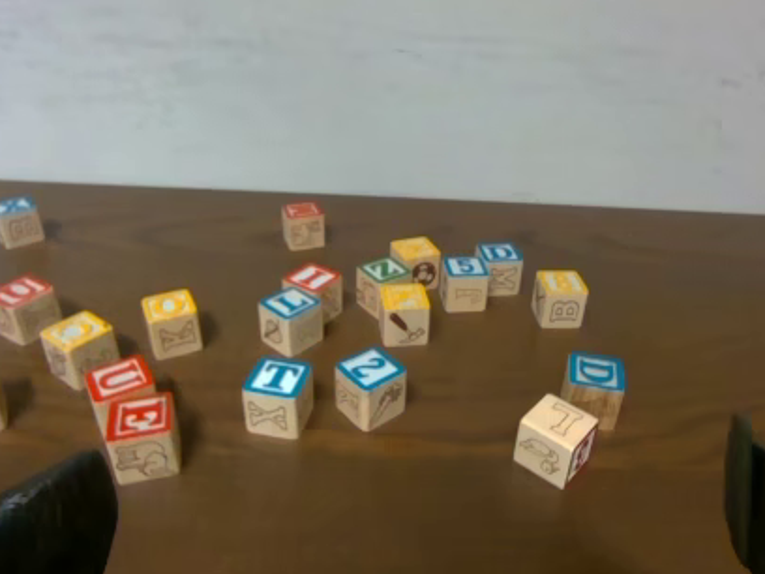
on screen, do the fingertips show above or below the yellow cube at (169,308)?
Below
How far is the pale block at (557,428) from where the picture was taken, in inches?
Approximately 12.0 inches
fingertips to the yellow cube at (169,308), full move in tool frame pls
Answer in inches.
Left 6.1 inches, down 3.9 inches, forward 10.4 inches
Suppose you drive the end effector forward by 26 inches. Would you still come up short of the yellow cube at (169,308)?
No
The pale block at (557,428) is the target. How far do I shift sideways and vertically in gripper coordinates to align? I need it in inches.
Right 2.8 inches, down 4.8 inches
